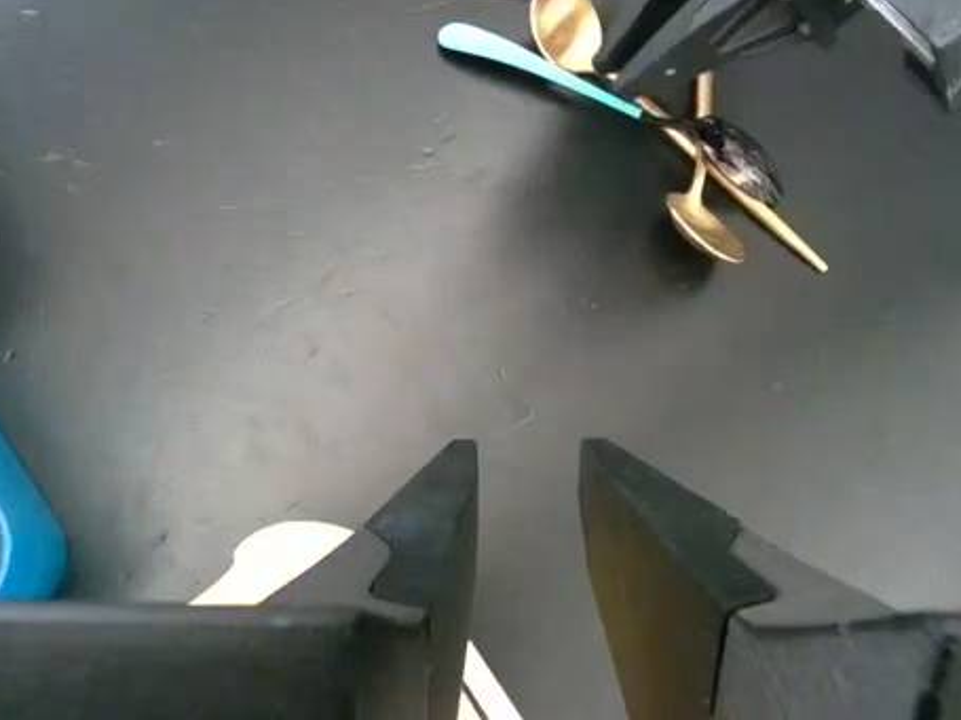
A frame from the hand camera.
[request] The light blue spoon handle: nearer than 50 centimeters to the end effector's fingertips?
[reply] yes
